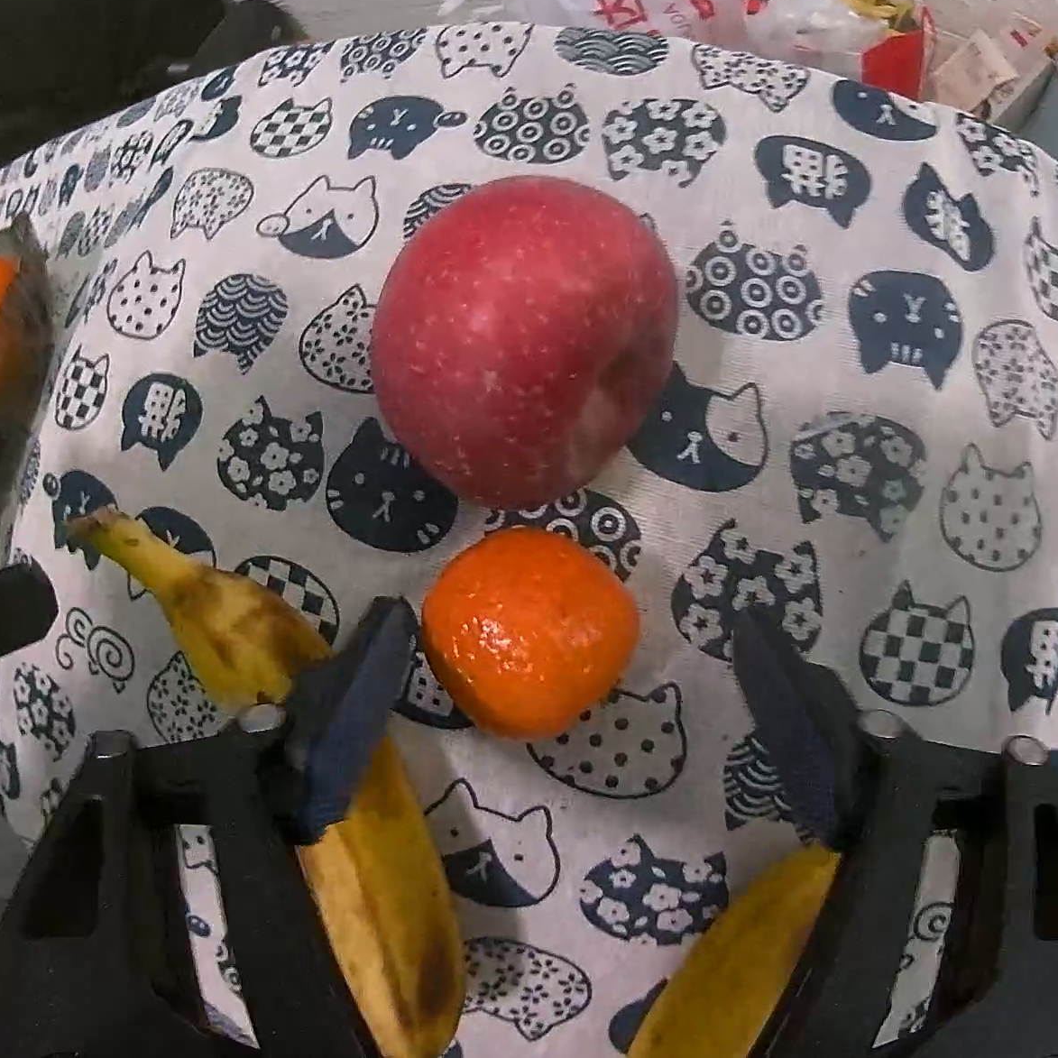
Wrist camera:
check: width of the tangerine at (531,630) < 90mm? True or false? true
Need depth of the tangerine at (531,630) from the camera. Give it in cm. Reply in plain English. The tangerine at (531,630) is at a depth of 10.4cm.
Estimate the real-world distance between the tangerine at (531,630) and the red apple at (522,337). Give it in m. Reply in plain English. Going straight from the tangerine at (531,630) to the red apple at (522,337) covers 0.055m.
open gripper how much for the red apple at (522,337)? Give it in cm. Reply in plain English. The span of the red apple at (522,337) from edge to edge is 6.4cm.
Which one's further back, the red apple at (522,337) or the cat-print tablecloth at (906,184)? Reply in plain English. Of the two, the red apple at (522,337) and the cat-print tablecloth at (906,184), the farther is the cat-print tablecloth.
